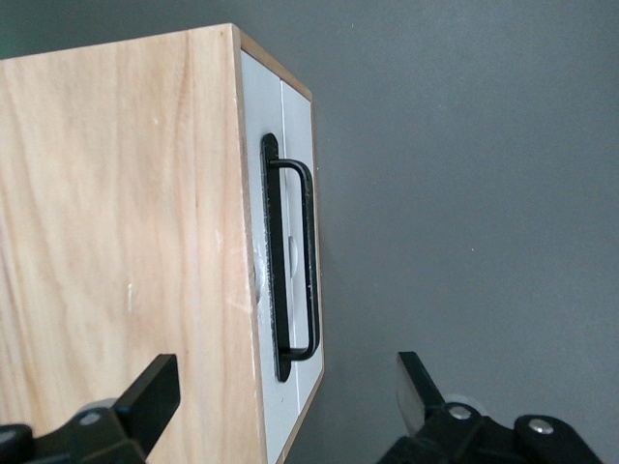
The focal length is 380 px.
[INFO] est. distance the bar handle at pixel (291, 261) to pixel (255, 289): 69 mm.
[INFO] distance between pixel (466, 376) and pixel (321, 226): 247 mm.
